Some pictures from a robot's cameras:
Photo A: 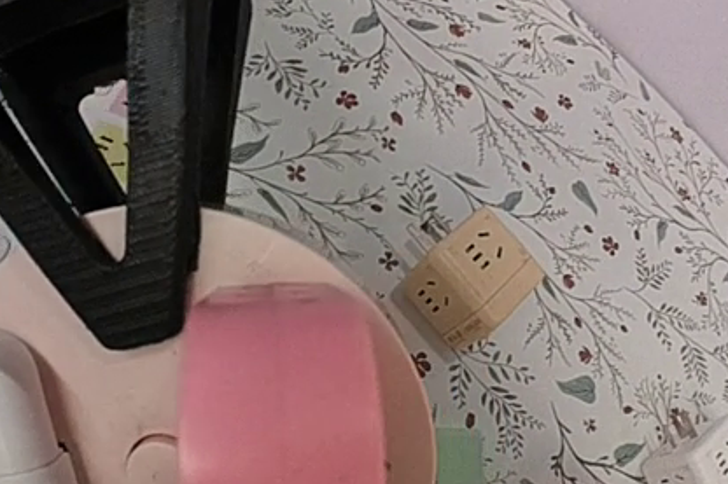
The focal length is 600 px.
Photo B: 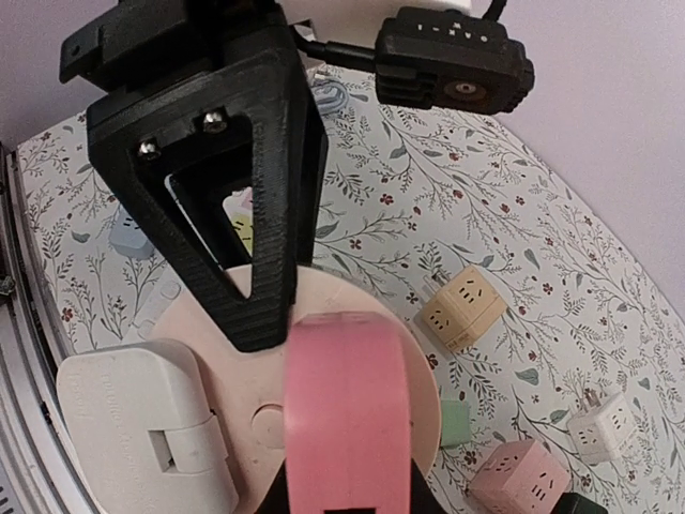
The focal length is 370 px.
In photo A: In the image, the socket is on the right.
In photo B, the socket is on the right.
